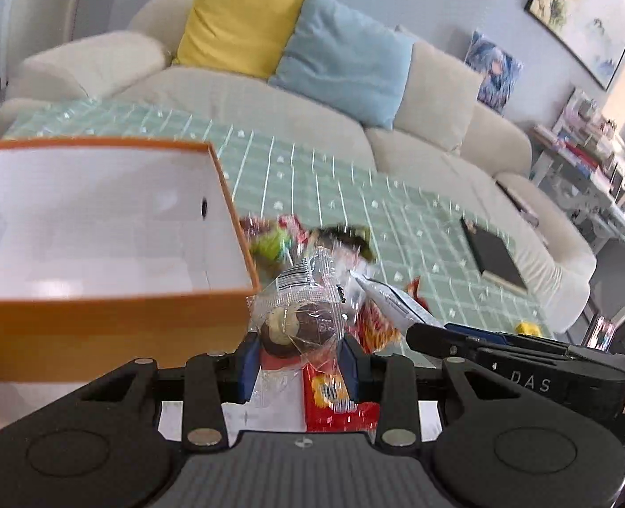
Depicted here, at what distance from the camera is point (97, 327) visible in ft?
0.581

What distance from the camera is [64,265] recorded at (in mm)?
289

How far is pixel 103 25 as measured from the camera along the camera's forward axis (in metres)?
1.739

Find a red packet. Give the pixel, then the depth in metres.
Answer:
(337, 403), 0.283 metres

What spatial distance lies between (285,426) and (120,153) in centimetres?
32.5

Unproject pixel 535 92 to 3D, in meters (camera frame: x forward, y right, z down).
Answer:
(1.342, 1.222, -0.883)

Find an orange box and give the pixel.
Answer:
(93, 321)

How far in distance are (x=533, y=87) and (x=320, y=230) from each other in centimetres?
169.7

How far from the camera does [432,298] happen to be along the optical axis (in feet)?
1.610

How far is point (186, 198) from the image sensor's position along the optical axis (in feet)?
1.264

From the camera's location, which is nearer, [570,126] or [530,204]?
[530,204]

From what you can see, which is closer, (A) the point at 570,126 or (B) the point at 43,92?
(B) the point at 43,92

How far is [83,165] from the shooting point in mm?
292

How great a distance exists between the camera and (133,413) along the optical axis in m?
0.063

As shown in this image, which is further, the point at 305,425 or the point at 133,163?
the point at 133,163

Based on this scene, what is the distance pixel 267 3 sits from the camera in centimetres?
90.3

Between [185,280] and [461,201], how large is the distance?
79.4cm

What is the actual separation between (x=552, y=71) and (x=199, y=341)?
2.048 metres

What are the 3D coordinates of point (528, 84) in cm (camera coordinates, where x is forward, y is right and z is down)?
(131.7, 115.7, -91.2)

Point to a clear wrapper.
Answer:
[297,317]
